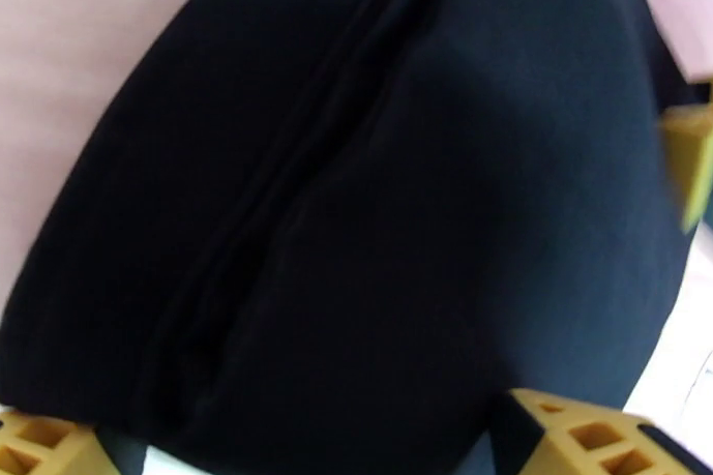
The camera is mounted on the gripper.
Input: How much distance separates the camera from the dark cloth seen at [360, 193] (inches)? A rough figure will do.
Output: 4 in.
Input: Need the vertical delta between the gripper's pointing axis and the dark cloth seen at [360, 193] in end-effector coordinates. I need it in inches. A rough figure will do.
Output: Up by 2 in.
